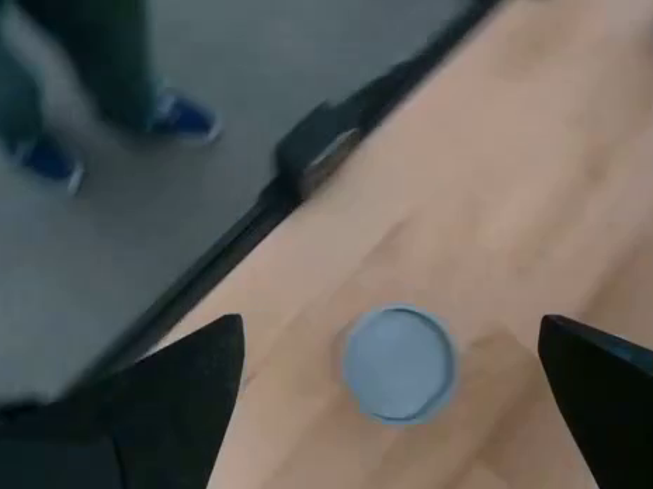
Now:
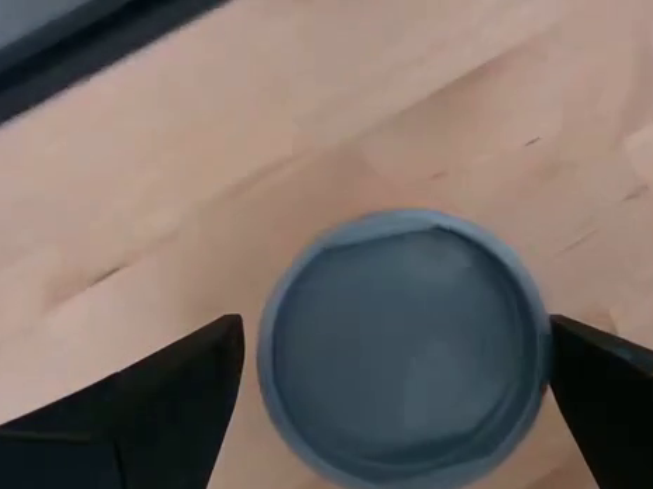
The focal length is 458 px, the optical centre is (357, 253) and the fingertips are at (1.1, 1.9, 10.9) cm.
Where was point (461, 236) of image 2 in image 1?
[408, 311]
